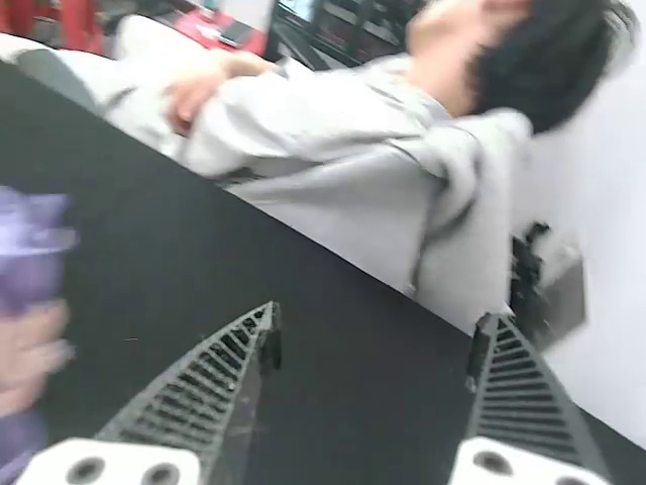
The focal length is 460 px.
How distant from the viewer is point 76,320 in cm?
38.2

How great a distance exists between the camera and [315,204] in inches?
20.66

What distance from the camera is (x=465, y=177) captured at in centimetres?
46.4

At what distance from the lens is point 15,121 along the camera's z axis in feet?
1.659

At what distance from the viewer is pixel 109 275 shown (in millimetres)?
418

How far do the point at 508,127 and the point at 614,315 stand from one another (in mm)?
627

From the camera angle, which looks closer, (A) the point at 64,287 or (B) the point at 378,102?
(A) the point at 64,287

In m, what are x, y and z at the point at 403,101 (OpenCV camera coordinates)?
(0.102, -0.162, 0.544)

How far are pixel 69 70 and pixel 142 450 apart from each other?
0.726 m

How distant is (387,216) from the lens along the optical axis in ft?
1.681

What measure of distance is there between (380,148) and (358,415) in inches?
10.46

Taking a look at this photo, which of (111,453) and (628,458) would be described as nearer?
(111,453)

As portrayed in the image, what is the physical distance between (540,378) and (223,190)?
462mm

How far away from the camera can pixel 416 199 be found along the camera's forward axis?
1.633 feet

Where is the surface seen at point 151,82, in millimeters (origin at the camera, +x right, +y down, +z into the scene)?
(-280, -265, 782)

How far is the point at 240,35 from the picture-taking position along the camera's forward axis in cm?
141.0

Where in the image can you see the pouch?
[29,237]

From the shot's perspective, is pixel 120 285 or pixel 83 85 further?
pixel 83 85
